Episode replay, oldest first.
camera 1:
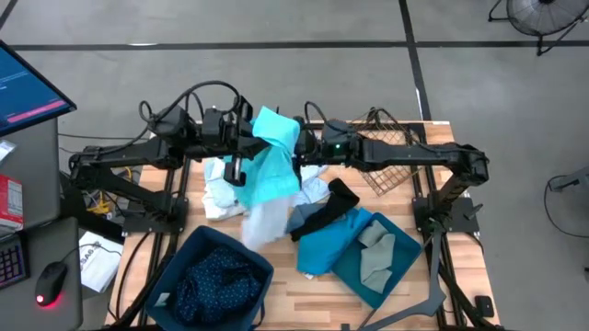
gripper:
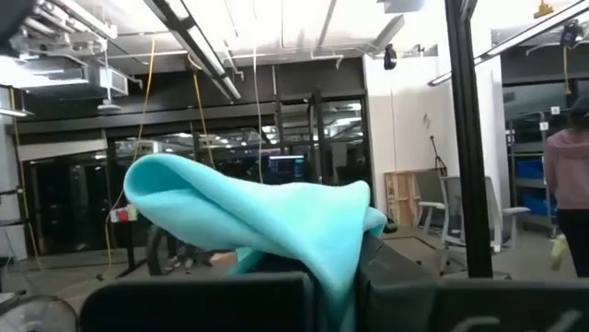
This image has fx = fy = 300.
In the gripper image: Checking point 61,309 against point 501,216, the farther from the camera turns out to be point 501,216.
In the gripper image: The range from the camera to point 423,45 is 4.66 metres.
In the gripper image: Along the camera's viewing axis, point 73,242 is 4.58 metres out.
